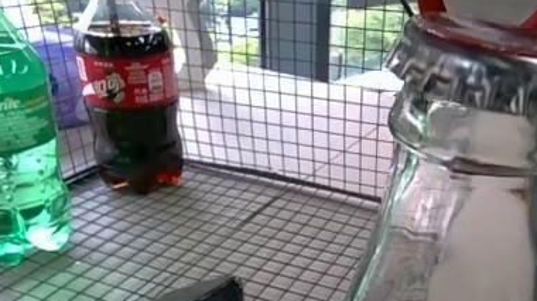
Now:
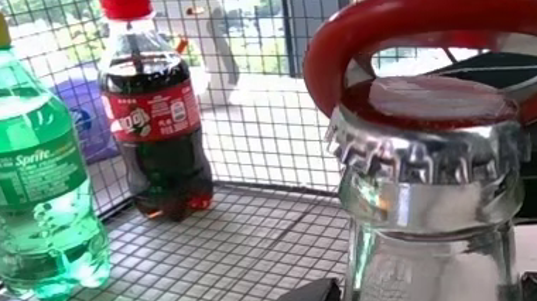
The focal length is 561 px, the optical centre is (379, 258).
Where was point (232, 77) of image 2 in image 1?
[209, 60]
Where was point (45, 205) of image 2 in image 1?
[5, 161]
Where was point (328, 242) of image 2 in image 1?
[297, 227]
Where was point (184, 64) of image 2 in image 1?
[165, 34]
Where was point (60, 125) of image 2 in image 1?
[33, 77]
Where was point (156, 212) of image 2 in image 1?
[121, 183]
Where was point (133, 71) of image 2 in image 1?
[112, 35]
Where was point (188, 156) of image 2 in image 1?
[161, 129]
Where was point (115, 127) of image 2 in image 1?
[87, 91]
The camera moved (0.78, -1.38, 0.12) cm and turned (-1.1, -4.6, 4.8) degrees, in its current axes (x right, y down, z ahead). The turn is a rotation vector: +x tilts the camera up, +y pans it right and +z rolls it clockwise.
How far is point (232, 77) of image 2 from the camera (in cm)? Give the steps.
Same point in image 1: (209, 60)
Lens distortion: small
With the camera's turn undone = (209, 60) rotated by (1.1, 4.6, -4.8) degrees = (240, 65)
Parallax in y = 65 - 77 = -12 px
Pixels from centre = 65 - 258 = -193 px
Depth = (focal length * move down - pixels from centre * move ahead) / parallax = (561 * (-1.38) - (-193) * 0.12) / (-12) = (-774.18 - (-23.16)) / (-12) = -751.02 / (-12) = 62.6 cm
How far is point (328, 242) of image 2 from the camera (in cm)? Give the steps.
Same point in image 1: (297, 227)
Lens distortion: small
With the camera's turn undone = (297, 227) rotated by (1.1, 4.6, -4.8) degrees = (340, 222)
Parallax in y = 222 - 242 = -20 px
Pixels from centre = 222 - 258 = -36 px
Depth = (focal length * move down - pixels from centre * move ahead) / parallax = (561 * (-1.38) - (-36) * 0.12) / (-20) = (-774.18 - (-4.32)) / (-20) = -769.86 / (-20) = 38.5 cm
